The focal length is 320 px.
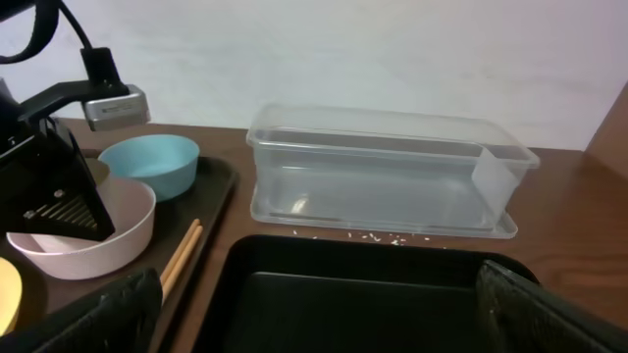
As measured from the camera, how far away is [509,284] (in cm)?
7.6

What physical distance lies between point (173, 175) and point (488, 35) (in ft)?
1.753

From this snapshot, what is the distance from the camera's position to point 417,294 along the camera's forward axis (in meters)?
0.300

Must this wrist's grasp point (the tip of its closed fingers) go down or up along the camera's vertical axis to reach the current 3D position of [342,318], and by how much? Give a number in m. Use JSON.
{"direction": "down", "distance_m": 0.088}

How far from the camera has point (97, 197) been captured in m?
0.247

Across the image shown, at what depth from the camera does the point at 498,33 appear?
20.58 inches

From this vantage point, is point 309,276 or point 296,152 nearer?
point 309,276

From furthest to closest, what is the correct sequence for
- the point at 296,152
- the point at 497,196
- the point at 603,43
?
1. the point at 603,43
2. the point at 497,196
3. the point at 296,152

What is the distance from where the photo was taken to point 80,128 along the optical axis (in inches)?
22.74

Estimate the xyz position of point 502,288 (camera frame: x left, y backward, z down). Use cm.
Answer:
(-4.7, -7.8, 2.8)

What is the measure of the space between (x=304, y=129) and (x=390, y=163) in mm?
111

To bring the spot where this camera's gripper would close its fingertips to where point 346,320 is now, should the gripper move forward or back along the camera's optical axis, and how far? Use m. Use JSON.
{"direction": "forward", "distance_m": 0.178}

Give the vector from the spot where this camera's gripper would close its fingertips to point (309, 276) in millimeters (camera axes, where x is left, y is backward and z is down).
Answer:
(1, -216, 64)

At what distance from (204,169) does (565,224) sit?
50.2cm

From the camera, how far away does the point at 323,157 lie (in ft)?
1.117

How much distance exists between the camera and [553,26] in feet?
1.692

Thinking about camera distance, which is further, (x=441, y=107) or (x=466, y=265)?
(x=441, y=107)

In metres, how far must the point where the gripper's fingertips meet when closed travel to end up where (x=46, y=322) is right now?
0.062

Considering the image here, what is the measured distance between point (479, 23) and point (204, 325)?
57.8 centimetres

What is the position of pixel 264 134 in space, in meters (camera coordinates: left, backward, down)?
(0.052, -0.352, -0.045)

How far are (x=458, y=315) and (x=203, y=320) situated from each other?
0.219 meters

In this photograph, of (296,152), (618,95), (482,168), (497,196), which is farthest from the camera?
(618,95)

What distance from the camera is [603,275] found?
1.118ft

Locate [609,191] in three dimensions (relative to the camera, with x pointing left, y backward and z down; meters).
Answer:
(-0.472, -0.498, 0.026)

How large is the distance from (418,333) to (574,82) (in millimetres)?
565

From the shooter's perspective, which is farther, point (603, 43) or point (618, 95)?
point (618, 95)

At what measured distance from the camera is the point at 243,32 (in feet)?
1.749
